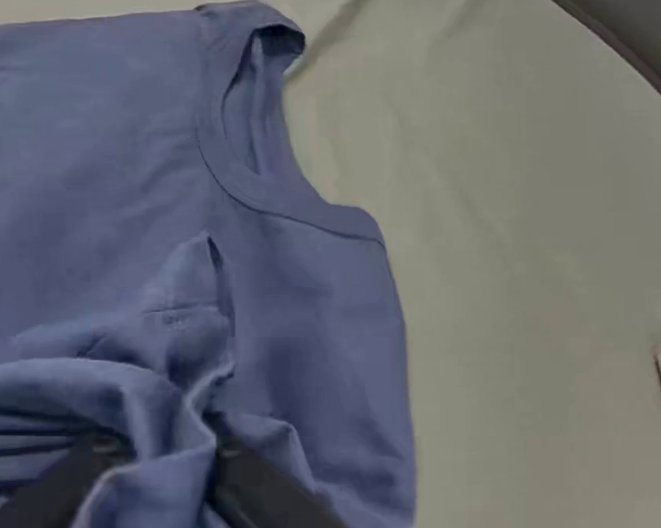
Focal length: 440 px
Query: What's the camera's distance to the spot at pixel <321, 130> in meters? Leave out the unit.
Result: 0.276
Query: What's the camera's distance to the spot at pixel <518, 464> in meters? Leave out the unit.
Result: 0.183
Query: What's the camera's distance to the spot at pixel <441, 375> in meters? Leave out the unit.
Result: 0.199
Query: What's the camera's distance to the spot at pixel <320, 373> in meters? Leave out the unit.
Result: 0.173
